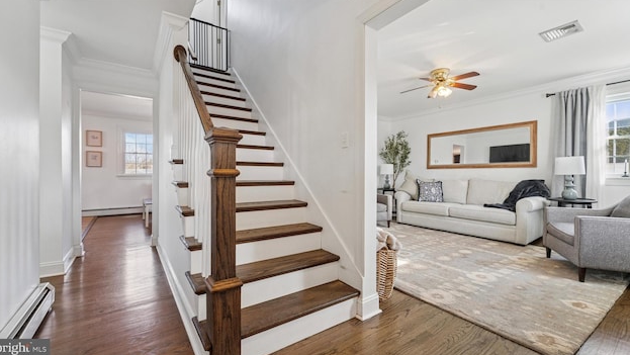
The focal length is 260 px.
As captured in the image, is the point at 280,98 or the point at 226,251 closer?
the point at 226,251

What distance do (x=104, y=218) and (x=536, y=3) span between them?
7784mm

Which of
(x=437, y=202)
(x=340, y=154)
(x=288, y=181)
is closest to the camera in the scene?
(x=340, y=154)

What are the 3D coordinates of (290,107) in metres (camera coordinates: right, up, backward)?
(-0.25, 0.72, -2.66)

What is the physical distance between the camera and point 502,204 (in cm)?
424

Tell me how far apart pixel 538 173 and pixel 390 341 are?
4545mm

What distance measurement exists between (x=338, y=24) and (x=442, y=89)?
2340 mm

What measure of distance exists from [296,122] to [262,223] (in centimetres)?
104

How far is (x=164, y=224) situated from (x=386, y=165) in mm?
4533

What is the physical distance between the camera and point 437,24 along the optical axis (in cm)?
264

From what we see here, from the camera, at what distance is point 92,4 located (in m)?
2.17

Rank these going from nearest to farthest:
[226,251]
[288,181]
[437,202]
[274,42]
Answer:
[226,251] → [288,181] → [274,42] → [437,202]

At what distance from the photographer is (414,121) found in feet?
20.6

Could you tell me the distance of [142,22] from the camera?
2.44 meters

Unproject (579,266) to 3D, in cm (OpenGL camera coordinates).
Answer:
(246, -83, -242)

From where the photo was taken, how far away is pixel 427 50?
3.17 meters

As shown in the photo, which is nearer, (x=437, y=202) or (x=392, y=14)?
(x=392, y=14)

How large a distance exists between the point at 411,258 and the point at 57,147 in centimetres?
396

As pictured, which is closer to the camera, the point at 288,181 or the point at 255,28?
the point at 288,181

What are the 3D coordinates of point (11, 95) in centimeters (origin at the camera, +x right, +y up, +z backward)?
(-171, 46, -145)

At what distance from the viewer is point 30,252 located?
1788 mm

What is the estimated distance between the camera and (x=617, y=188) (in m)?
3.72

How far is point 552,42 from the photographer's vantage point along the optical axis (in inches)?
117
